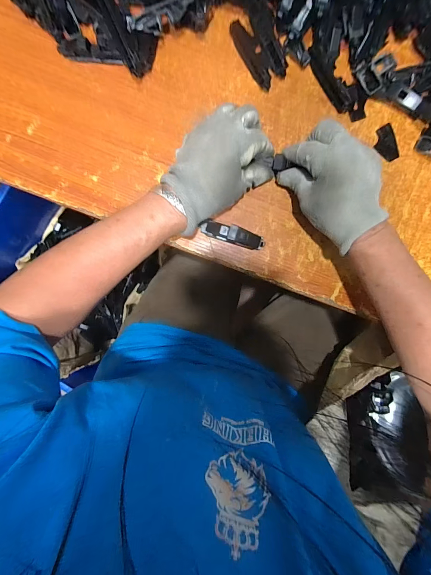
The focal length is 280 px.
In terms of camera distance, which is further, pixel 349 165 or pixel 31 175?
pixel 31 175

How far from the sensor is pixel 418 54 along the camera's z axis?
342mm

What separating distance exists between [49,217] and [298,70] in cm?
74.1

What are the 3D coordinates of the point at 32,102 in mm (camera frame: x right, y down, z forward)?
(-215, -216, 333)

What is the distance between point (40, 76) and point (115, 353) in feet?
1.215

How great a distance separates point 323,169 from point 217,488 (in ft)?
0.994

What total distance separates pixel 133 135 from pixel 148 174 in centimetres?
4.9

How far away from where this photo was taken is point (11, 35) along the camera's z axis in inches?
12.93

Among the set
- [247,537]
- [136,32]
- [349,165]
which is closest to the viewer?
[247,537]

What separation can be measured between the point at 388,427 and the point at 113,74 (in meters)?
0.762

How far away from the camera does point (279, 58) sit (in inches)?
13.11

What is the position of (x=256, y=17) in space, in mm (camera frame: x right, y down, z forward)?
(46, -306, 321)

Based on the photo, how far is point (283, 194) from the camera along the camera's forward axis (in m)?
0.350

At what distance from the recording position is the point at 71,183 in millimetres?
339

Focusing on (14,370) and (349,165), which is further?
(349,165)

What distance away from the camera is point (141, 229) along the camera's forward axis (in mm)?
286

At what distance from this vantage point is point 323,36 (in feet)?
1.078

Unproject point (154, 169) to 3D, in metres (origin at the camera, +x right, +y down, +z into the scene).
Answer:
(-0.073, -0.142, 0.342)

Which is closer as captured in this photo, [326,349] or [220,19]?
[220,19]

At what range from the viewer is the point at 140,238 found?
0.287 metres

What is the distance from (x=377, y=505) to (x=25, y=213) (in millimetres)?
985

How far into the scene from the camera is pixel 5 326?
0.243 metres

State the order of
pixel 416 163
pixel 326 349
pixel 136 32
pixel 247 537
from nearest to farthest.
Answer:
pixel 247 537
pixel 136 32
pixel 416 163
pixel 326 349
